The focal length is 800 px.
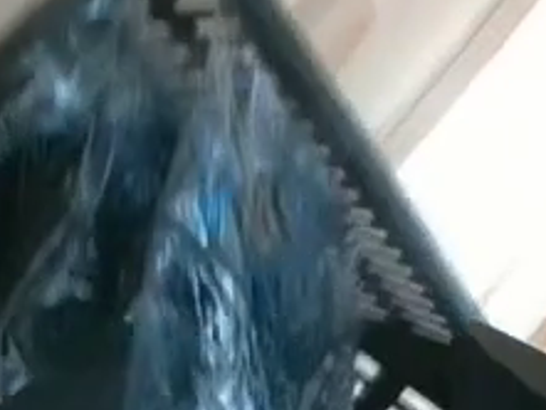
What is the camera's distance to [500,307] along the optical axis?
0.29m

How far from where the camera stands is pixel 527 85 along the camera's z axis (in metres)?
0.27

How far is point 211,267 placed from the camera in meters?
0.12

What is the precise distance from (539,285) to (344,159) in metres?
0.17

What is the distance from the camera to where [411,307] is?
19.5 cm

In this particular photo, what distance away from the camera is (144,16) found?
5.42 inches

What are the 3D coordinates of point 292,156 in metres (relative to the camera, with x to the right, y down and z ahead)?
(0.003, -0.009, 0.144)

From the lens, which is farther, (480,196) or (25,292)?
(480,196)

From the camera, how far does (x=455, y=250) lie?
0.879ft

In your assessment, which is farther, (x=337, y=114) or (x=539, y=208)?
(x=539, y=208)

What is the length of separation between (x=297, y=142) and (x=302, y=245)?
1.9cm

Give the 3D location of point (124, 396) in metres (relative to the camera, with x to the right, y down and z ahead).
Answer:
(-0.016, 0.021, 0.086)

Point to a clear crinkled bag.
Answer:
(233,379)

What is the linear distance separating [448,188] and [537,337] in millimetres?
87

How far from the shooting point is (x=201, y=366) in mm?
122

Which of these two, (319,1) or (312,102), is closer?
(312,102)

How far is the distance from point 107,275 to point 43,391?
54 mm

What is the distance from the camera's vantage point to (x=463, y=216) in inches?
10.43
